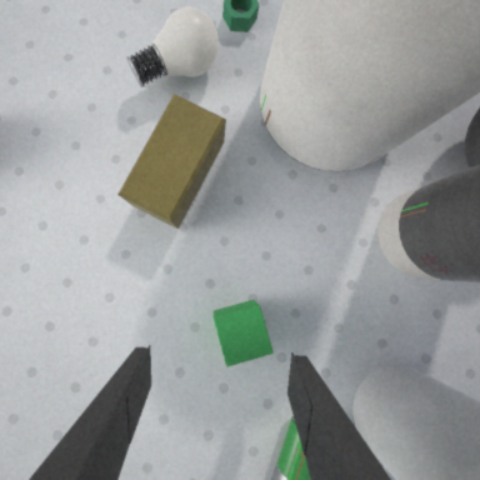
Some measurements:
need to line up on the can at pixel 383,70, how much each way
Report lengths in centimetres. right: 4.2 centimetres; up: 9.3 centimetres
What is the current distance between the fingertips and the block at pixel 241,333? Report lengths in centimetres. 1.8 centimetres
How far should the hand move laterally to line up with the nut? Report lengths in centimetres. right: 0.8 centimetres
